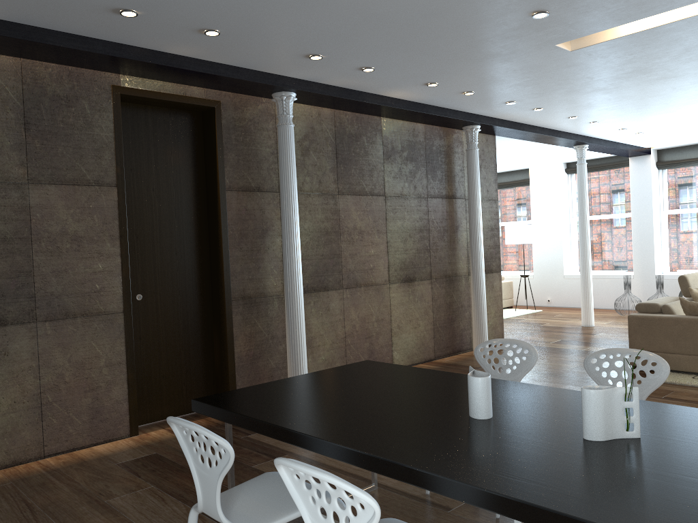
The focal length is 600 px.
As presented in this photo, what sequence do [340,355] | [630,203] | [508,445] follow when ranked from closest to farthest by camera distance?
[508,445] → [340,355] → [630,203]

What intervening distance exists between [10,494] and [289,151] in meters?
3.45

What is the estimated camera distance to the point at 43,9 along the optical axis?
3.75 meters

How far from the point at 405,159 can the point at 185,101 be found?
2839 mm

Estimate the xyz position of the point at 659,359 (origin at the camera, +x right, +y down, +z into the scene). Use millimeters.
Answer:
(1543, 486, 3004)

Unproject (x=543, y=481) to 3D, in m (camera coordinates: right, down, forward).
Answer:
(0.56, 0.63, 1.73)

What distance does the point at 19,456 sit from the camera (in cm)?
429

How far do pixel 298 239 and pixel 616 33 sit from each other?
3169 millimetres

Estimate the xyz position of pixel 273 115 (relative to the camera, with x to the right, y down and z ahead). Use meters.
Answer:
(-0.73, -1.41, 5.85)

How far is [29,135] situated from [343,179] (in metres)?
3.06

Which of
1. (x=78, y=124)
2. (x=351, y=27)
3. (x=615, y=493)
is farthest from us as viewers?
(x=78, y=124)

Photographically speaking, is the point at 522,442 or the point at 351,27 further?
the point at 351,27

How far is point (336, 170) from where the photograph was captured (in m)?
6.39

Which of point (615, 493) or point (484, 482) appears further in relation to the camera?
point (484, 482)

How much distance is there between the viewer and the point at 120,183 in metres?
4.81

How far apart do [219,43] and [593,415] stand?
3.72m

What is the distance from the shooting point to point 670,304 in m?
6.35

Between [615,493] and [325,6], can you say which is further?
[325,6]

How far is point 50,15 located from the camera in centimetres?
384

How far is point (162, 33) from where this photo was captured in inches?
167

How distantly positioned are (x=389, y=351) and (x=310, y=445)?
184 inches

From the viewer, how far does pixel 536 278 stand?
42.4 feet

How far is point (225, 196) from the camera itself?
5.47 meters
